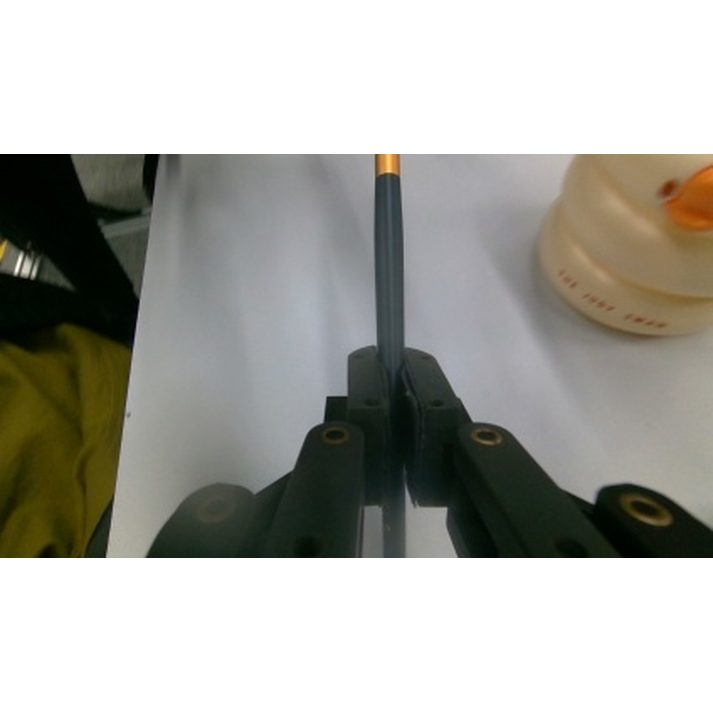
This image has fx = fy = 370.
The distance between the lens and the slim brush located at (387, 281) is 0.089 m.
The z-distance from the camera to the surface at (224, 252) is 0.245 m.
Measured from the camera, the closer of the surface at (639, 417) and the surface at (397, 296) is the surface at (397, 296).
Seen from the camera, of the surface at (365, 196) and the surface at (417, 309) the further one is the surface at (365, 196).
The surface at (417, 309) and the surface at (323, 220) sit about 0.097 m from each other.
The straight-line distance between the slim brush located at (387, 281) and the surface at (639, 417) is 0.157 m.
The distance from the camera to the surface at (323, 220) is 0.250 m.
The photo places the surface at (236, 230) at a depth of 0.253 m.
